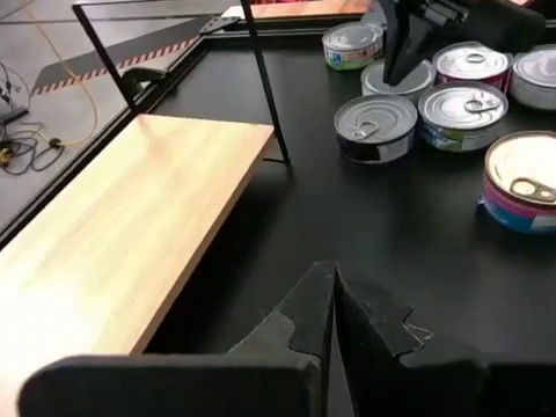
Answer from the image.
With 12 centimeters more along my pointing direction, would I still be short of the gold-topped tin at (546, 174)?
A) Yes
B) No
A
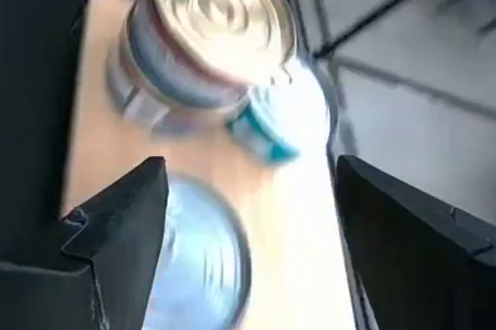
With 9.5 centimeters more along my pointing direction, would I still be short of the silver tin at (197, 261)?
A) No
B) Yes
A
